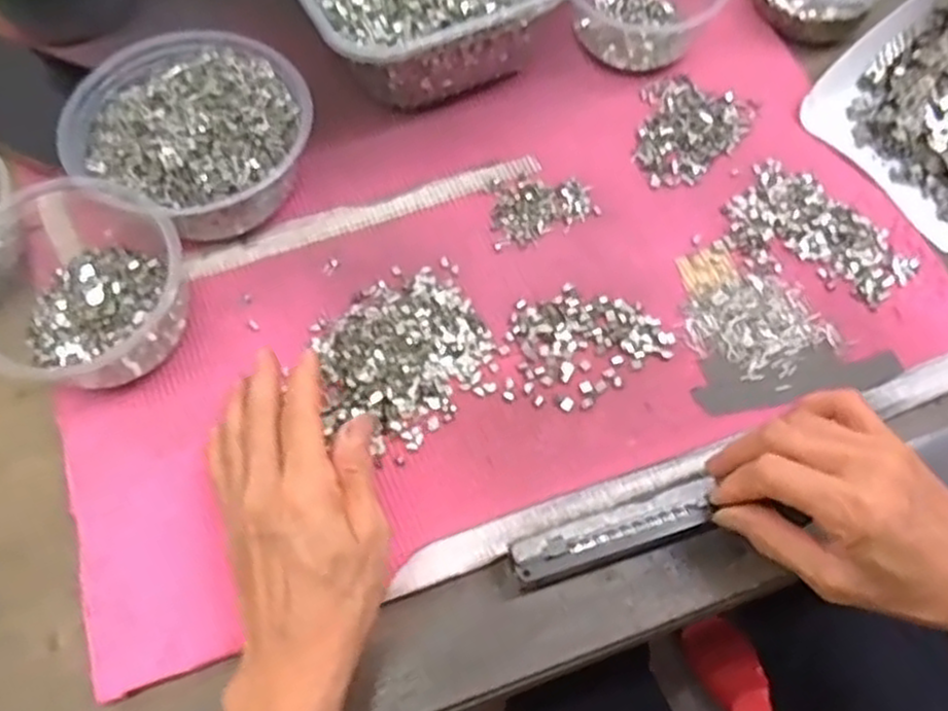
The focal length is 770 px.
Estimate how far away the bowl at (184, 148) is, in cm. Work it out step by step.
Opposite edges: (55, 136), (310, 136)
Real size ≈ 15.5 cm
Size in pixels = 310 - 55 = 255 px
Distance = focal length * real size / size in pixels = 770 * 15.5 / 255 = 46.8 cm
